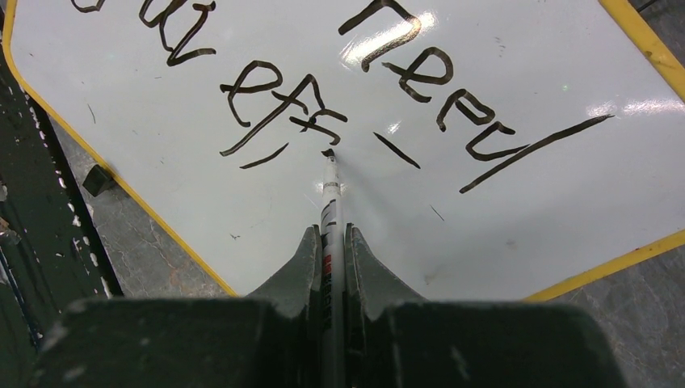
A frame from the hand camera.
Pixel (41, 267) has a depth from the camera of 27.4 cm.
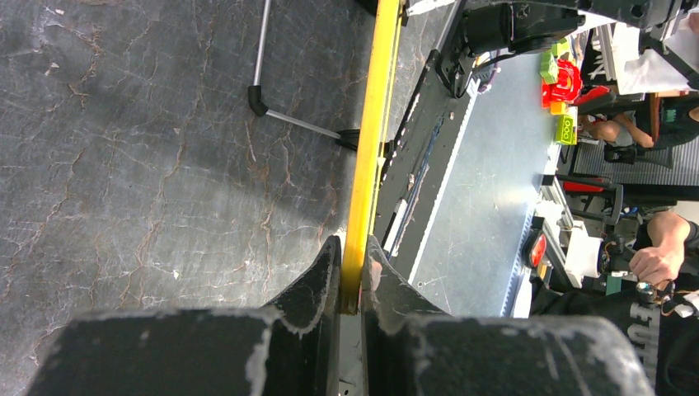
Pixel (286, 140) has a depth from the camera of 32.5 cm.
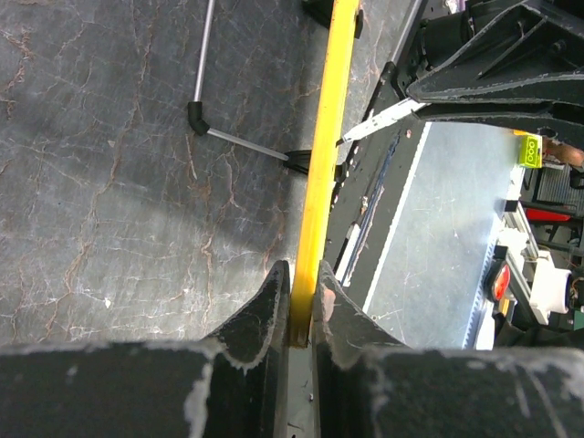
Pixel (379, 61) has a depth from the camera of 47.7 cm.
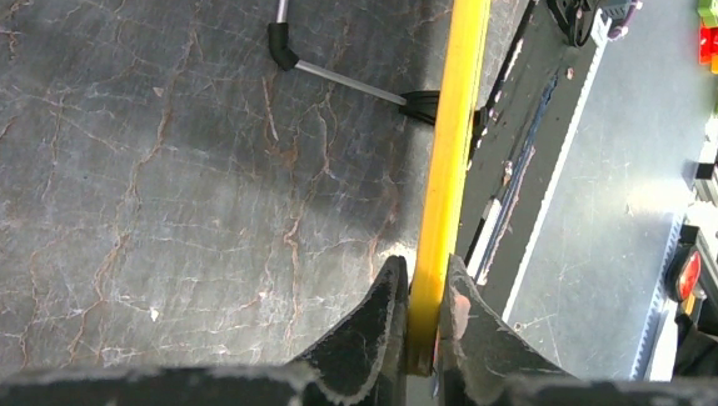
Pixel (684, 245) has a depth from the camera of 75.8 cm.
